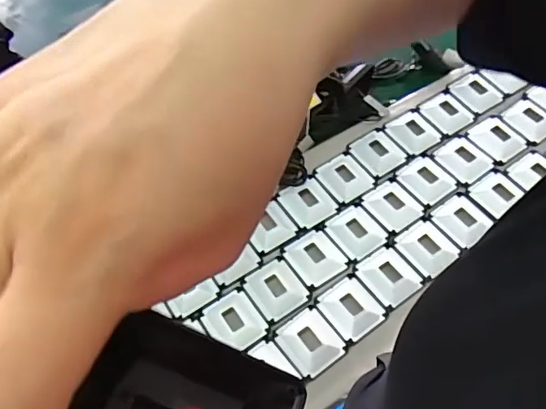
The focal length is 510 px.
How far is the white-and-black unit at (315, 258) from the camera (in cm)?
69.7
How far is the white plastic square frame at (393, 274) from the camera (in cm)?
68.6
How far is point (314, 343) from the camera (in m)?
0.633
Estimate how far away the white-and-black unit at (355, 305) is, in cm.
66.3
